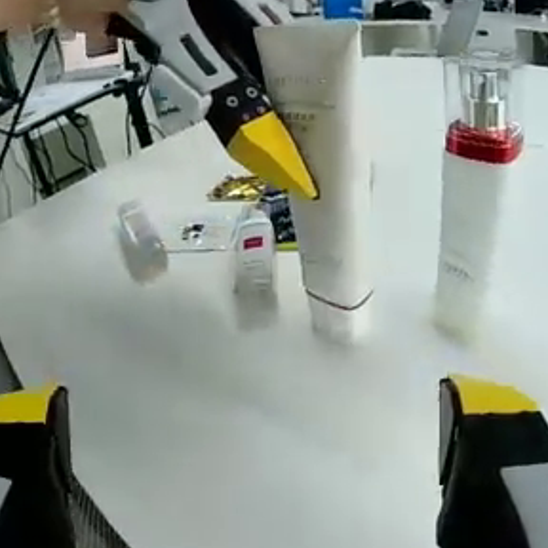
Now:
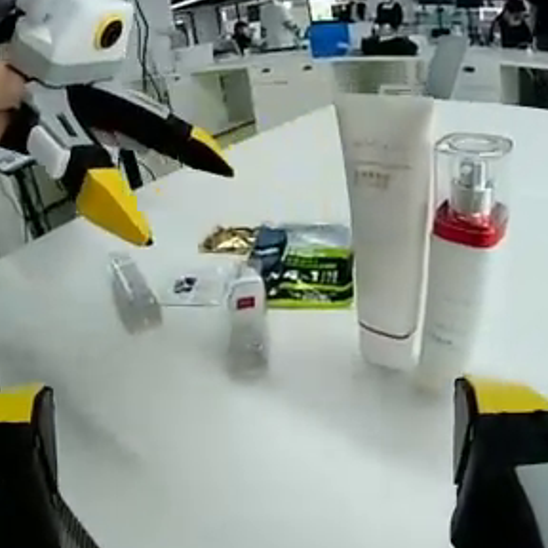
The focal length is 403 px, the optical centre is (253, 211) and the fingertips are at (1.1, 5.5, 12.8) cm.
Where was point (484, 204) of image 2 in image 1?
[498, 117]
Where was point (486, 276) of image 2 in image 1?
[501, 200]
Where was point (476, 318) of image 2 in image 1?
[490, 251]
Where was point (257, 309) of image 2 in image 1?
[265, 250]
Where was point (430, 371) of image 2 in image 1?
[445, 306]
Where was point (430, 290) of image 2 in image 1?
[445, 214]
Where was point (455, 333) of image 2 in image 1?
[471, 264]
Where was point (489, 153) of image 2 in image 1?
[500, 65]
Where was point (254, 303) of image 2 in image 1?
[261, 243]
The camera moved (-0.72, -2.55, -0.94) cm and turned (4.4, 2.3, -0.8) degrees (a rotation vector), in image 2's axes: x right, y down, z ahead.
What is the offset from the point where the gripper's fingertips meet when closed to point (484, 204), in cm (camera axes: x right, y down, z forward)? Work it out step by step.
Match in image 1: (498, 117)
Lens distortion: too large to triangulate
Depth by eye ≈ 17.8 cm
Right of the camera ≈ 11.5 cm
Down from the camera ≈ -0.4 cm
Offset = (right, down, depth) - fingertips = (11.5, -0.4, 17.8) - (1.1, 5.5, 12.8) = (10.4, -5.9, 5.0) cm
Between the fingers? no
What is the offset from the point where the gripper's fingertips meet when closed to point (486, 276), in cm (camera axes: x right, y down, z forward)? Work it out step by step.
Match in image 1: (501, 200)
Lens distortion: too large to triangulate
Depth by eye ≈ 18.4 cm
Right of the camera ≈ 12.2 cm
Down from the camera ≈ 3.4 cm
Offset = (right, down, depth) - fingertips = (12.2, 3.4, 18.4) - (1.1, 5.5, 12.8) = (11.1, -2.1, 5.6) cm
Between the fingers? no
